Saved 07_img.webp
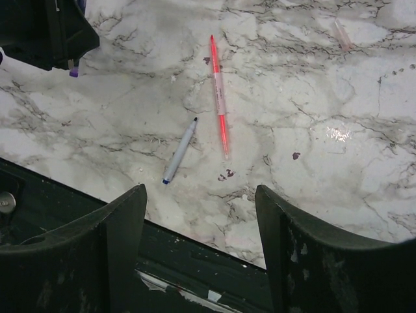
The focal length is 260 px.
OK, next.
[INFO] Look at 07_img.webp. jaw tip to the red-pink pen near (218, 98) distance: 6.9 in
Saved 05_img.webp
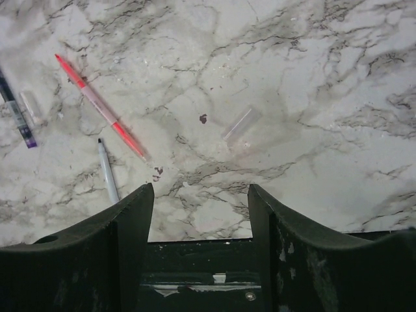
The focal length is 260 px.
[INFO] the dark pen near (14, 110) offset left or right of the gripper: 8.9 in to the left
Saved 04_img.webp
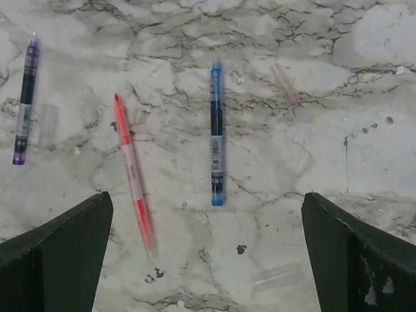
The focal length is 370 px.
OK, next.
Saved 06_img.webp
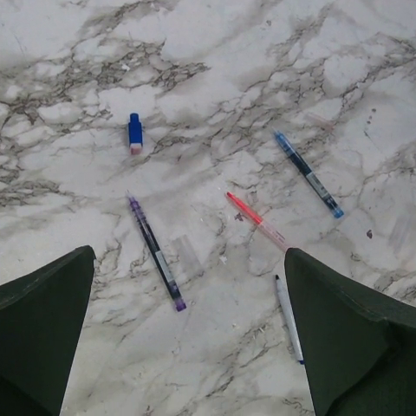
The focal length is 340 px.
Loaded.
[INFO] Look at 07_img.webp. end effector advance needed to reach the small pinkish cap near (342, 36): 8.0 in
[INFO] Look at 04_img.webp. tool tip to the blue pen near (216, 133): 6.1 in
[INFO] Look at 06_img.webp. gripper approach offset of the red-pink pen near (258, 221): 5.2 in
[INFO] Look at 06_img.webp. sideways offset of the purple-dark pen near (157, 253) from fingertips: 1.5 in to the left
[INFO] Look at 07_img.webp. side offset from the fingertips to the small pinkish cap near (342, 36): 6.1 in to the right
